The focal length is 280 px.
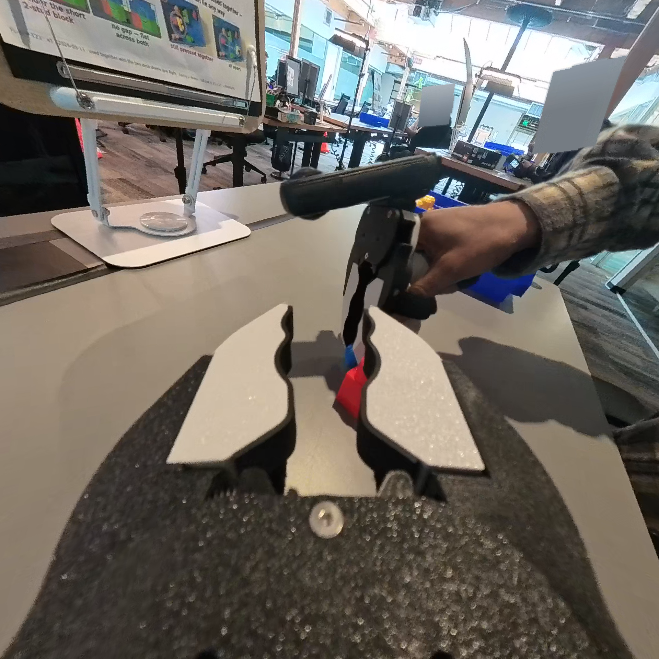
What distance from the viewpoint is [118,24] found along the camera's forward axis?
0.835 ft

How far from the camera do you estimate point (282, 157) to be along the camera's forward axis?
3.213 metres

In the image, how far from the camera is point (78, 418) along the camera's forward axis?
19.6 centimetres

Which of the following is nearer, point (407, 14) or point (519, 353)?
point (519, 353)

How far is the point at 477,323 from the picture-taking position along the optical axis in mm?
442

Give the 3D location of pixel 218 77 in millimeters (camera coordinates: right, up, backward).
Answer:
(-140, 318, -349)

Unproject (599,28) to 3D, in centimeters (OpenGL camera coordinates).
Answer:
(401.9, 448.5, -412.2)

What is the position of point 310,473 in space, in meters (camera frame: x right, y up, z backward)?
(-0.014, -0.108, -0.207)

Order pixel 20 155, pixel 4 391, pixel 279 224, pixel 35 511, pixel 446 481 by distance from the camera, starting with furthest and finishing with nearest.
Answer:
pixel 20 155, pixel 279 224, pixel 4 391, pixel 35 511, pixel 446 481

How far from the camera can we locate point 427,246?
0.242 m

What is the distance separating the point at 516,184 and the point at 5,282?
1906mm

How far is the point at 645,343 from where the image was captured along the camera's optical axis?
241.3cm

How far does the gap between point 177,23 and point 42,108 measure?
16.8 cm

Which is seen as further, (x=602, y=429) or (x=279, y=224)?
(x=279, y=224)

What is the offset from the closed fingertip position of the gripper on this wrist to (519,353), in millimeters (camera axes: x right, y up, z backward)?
(278, -45, -260)

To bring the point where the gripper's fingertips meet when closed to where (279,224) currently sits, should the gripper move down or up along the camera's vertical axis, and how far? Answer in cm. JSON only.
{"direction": "up", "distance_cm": 19.5}

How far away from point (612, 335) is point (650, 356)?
278 mm

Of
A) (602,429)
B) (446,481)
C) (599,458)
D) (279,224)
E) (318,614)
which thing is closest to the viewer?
(318,614)

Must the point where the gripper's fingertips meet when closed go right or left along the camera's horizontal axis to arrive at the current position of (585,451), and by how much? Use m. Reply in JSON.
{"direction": "right", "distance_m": 0.270}

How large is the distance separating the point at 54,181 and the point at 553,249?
4.415 feet

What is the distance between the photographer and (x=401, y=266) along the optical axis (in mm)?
214

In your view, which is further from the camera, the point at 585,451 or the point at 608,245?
the point at 585,451

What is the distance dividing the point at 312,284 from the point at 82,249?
28.8 centimetres

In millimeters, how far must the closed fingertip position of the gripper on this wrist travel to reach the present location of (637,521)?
340

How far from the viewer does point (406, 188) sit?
0.691 feet

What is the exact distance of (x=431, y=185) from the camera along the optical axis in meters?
0.218

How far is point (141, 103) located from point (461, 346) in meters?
0.469
